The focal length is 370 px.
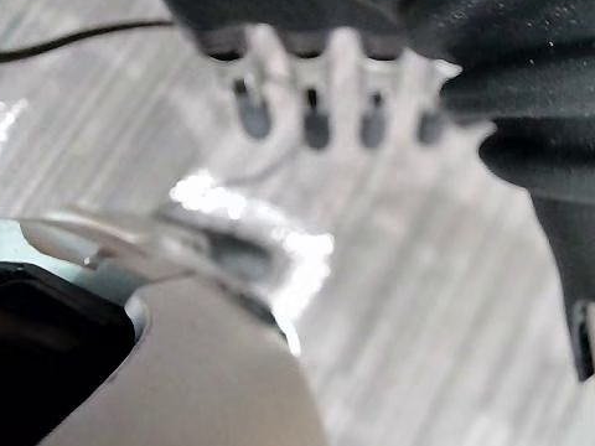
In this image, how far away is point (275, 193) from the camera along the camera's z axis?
58.1 cm

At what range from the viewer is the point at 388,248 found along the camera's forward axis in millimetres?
601

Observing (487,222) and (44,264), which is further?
(487,222)

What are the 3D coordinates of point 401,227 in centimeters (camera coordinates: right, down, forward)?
(17.2, 0.8, 60.2)

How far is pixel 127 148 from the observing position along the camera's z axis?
0.566 m

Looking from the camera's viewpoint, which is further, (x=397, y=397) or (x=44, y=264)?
(x=397, y=397)

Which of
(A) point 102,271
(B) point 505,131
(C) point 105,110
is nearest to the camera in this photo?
(B) point 505,131

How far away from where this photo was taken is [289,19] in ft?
0.285

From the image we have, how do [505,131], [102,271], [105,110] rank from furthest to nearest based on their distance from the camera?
[105,110] → [102,271] → [505,131]

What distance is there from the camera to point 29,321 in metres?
0.172

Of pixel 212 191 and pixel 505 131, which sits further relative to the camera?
pixel 212 191

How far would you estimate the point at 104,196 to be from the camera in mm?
565

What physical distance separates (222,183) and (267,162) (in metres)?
0.074

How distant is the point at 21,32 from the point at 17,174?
0.649 ft

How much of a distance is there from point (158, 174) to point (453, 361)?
0.563 meters

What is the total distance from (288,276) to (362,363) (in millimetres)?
188

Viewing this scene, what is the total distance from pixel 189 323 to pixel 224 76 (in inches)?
3.44

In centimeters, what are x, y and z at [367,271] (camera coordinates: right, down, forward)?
(11.5, 8.0, 59.8)

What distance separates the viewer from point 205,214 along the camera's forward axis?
0.574 m

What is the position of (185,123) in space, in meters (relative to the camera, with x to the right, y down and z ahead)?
(-0.164, -0.148, 0.572)

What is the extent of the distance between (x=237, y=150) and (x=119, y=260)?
414mm

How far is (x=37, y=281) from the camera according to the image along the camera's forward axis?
17.5cm

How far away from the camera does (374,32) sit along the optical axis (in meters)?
0.090
